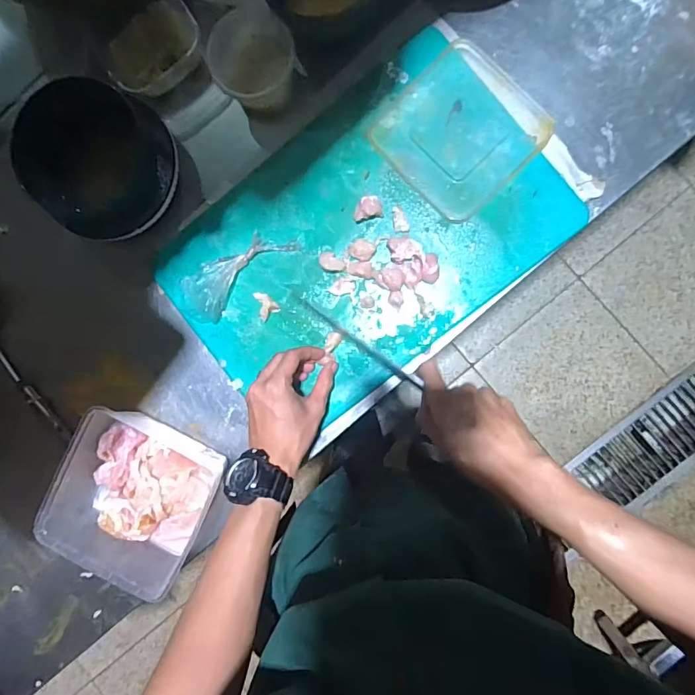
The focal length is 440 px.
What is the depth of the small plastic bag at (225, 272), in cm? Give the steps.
Opposite edges: (207, 321), (294, 242)
Actual size ≈ 13.9 cm
Apparent size = √((294 - 207)² + (321 - 242)²) = 118 px
Depth = focal length · actual size / apparent size = 440 · 13.9 / 118 = 51.8 cm
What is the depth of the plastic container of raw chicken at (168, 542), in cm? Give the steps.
Opposite edges: (166, 425), (92, 574)
Actual size ≈ 19.6 cm
Apparent size = √((166 - 92)² + (574 - 425)²) = 166 px
Depth = focal length · actual size / apparent size = 440 · 19.6 / 166 = 52.0 cm
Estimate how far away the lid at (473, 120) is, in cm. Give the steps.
Opposite edges: (407, 184), (513, 80)
Actual size ≈ 17.1 cm
Apparent size = √((513 - 407)² + (184 - 80)²) = 148 px
Depth = focal length · actual size / apparent size = 440 · 17.1 / 148 = 50.8 cm
